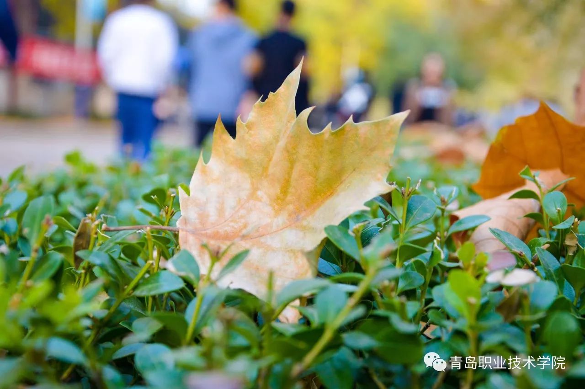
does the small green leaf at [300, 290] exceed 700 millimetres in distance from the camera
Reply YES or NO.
NO
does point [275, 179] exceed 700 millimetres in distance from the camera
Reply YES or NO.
NO
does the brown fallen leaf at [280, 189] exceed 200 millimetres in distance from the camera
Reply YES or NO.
YES
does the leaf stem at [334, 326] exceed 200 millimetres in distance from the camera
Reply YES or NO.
YES
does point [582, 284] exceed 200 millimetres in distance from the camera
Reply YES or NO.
YES
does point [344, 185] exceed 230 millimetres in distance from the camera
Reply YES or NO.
YES
